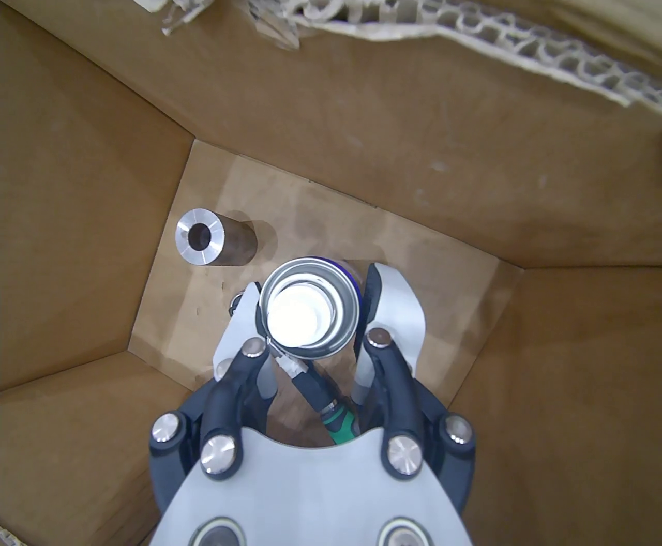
How long is it, the metal cylinder located at [208, 238]? No need to be exact. Don't use digits.

six centimetres

Let's figure out how wide the metal cylinder located at [208, 238] is. No need to be exact. Don't use digits.

three centimetres

Please determine how far apart the round tin can located at [309, 298] and the metal cylinder located at [208, 238] are. No need to be exact. Don't use digits.

twelve centimetres

